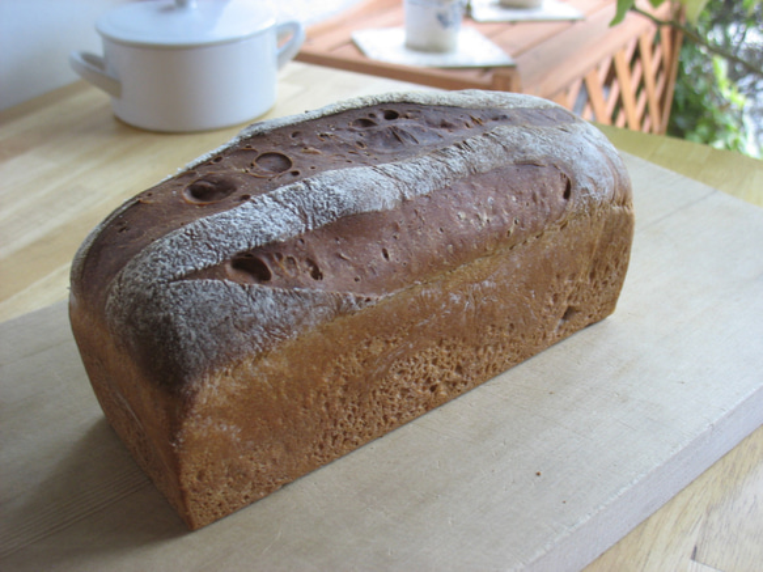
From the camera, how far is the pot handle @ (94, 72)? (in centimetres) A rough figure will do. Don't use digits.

eighty-eight centimetres

